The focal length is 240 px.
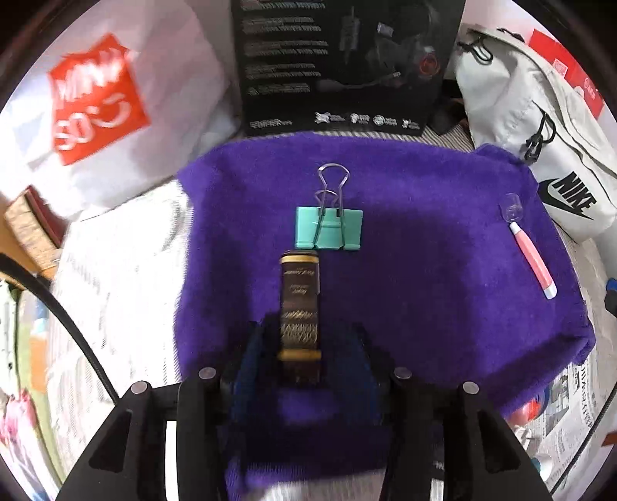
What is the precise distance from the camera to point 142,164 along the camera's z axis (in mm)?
145

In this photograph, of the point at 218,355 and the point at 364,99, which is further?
the point at 364,99

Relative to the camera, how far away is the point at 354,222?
14.5 centimetres

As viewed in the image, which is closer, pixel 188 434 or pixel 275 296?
pixel 188 434

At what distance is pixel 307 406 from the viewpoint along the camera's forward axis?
0.11 m

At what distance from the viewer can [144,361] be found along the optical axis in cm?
12.1

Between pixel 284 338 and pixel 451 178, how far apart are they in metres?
0.20

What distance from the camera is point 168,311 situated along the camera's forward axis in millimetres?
137

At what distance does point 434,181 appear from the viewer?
180 millimetres

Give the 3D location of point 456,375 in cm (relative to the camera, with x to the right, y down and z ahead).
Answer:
(9.8, 6.9, 11.8)

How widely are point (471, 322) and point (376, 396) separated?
0.11 m

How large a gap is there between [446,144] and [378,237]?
0.671 ft

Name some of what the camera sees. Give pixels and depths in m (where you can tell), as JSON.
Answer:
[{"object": "purple towel", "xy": [424, 270], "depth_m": 0.149}, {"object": "teal binder clip", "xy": [328, 227], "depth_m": 0.146}, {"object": "white shopping bag", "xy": [116, 96]}]

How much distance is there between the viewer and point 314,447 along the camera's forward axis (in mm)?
98

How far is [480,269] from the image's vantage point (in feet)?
0.49

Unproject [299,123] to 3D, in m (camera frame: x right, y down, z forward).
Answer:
(-0.006, -0.147, 0.208)

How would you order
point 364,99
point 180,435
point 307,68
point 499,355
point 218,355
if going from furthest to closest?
point 364,99 → point 307,68 → point 499,355 → point 218,355 → point 180,435
